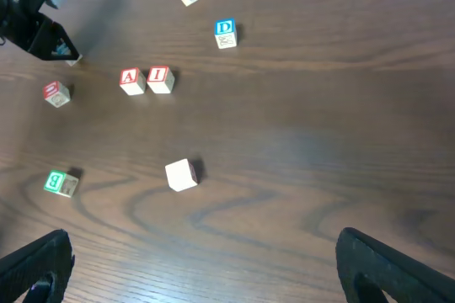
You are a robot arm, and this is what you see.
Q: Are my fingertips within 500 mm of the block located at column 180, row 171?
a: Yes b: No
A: a
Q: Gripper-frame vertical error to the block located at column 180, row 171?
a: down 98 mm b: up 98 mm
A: a
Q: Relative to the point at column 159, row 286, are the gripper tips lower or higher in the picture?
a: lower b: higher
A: b
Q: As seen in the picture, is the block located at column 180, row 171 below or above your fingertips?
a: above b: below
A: a
